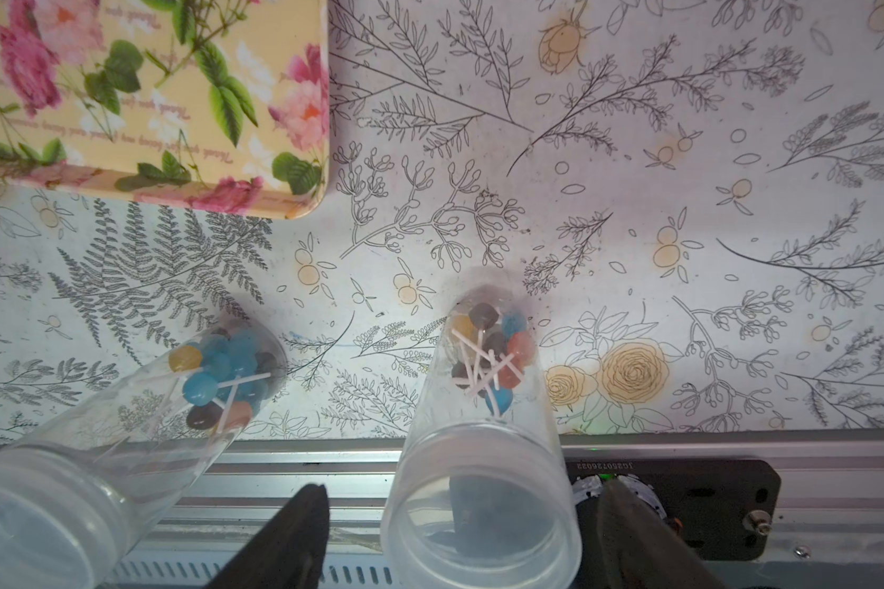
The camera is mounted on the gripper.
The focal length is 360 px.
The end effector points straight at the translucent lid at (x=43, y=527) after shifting thirteen centimetres to the left and two centimetres down.
